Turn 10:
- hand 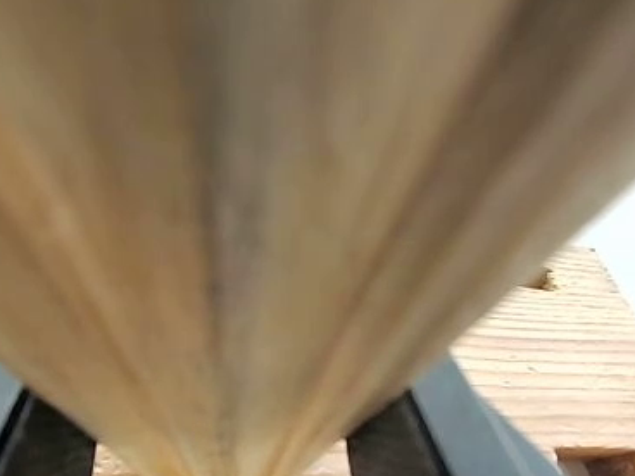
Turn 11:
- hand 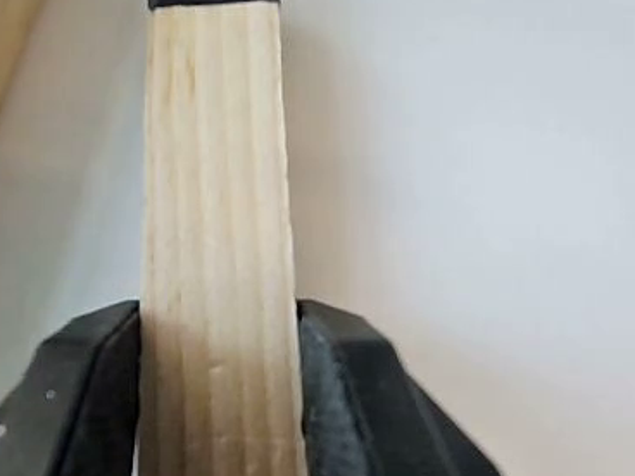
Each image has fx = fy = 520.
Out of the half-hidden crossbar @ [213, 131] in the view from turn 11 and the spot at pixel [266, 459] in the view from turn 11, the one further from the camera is the half-hidden crossbar @ [213, 131] in the view from turn 11.
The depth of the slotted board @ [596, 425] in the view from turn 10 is 14.3cm.
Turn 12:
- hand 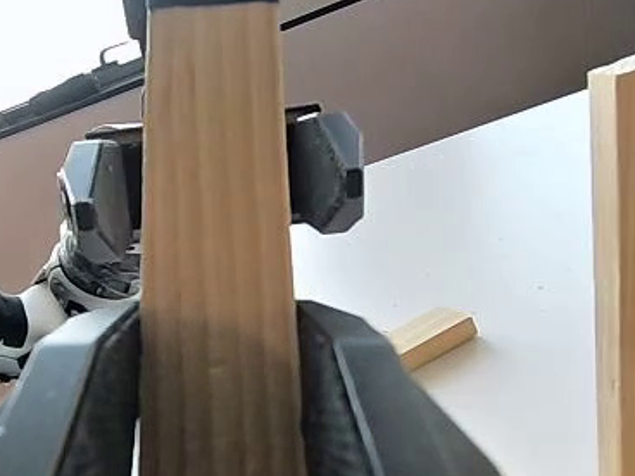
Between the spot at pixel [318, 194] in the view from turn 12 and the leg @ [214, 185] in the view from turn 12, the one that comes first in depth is the leg @ [214, 185] in the view from turn 12.
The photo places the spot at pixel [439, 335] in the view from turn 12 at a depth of 43.9cm.
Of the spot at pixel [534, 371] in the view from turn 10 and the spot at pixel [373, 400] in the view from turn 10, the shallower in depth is the spot at pixel [373, 400] in the view from turn 10.
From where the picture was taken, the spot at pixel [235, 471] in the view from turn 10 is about 8.2cm away.
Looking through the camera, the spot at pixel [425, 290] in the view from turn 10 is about 5.8cm away.
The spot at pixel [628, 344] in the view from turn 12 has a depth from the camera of 23.4cm.
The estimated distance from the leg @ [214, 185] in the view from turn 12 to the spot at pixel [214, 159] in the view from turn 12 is 0.6cm.
